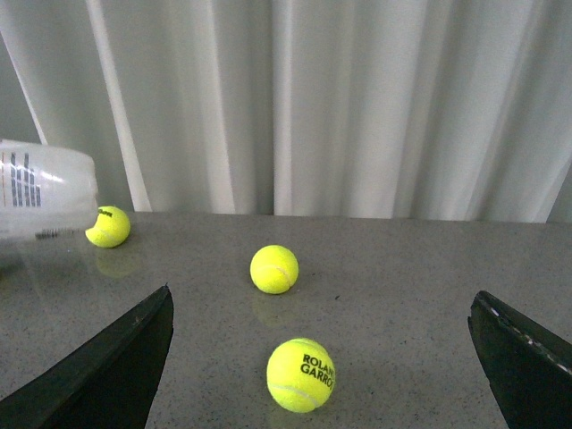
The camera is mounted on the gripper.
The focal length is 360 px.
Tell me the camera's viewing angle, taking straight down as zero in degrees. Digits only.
61

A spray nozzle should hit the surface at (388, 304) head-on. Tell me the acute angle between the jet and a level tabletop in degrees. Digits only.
90

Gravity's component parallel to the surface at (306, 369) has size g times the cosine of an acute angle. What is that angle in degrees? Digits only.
50

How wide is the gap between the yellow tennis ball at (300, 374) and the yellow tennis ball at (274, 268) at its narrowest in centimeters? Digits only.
12.7

